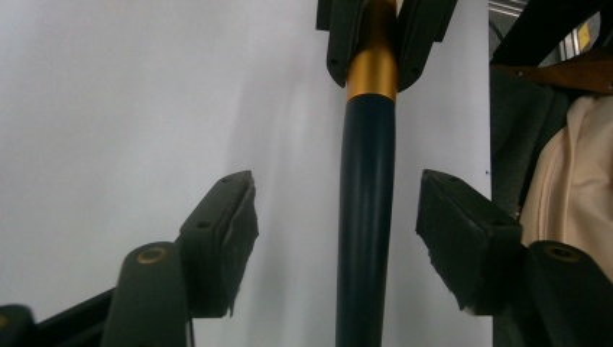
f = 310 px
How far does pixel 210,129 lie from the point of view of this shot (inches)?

Around 6.5 inches.

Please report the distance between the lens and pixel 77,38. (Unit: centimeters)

I'd say 16.7 centimeters.

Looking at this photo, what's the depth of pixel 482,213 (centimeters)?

It's about 7.1 centimeters away.

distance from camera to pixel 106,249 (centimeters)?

Somewhere near 14.0 centimeters.

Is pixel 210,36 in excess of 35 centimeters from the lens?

no

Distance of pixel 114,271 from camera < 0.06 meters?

no

